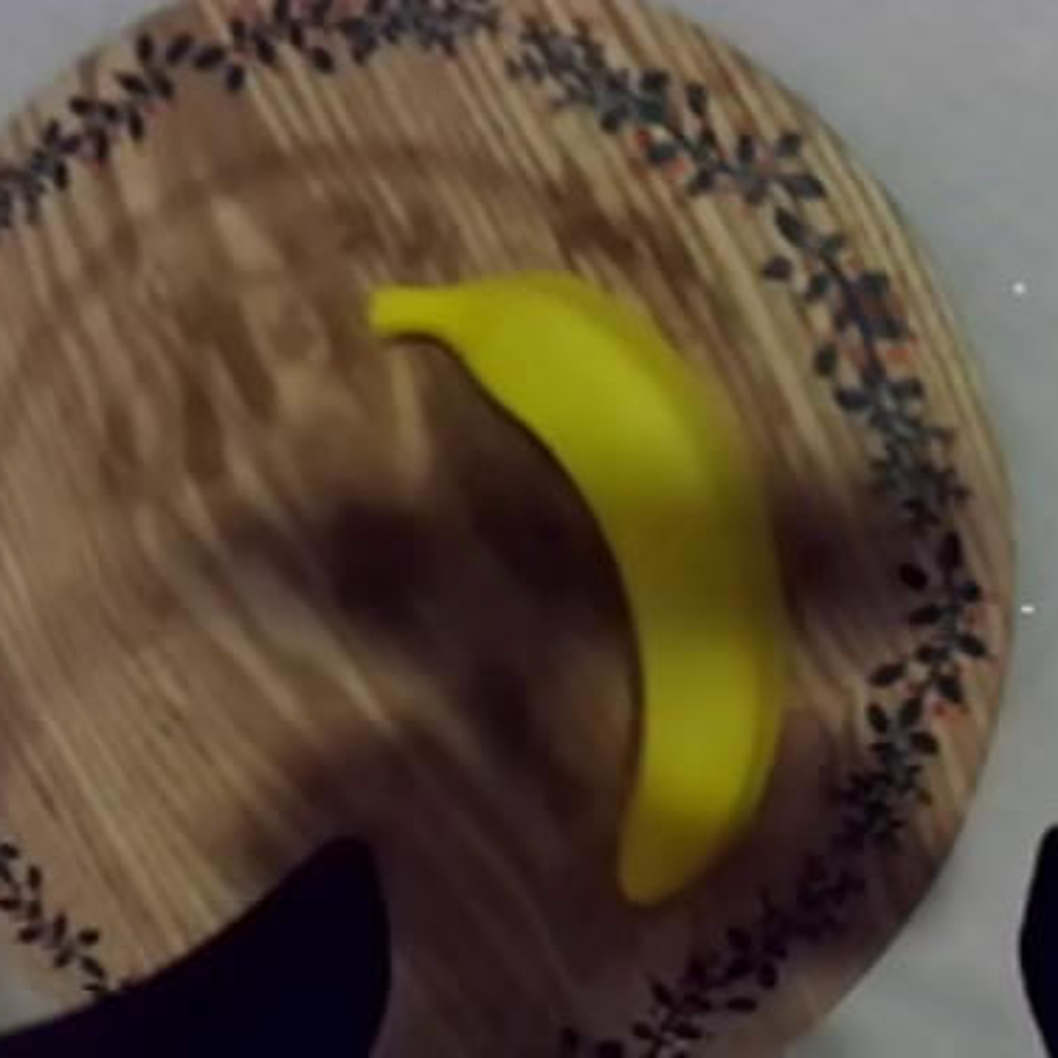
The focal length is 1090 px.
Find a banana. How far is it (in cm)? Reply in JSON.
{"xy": [569, 358], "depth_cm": 23.9}
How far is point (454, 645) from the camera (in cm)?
26.9
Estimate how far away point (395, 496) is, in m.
0.266
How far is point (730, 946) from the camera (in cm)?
26.8
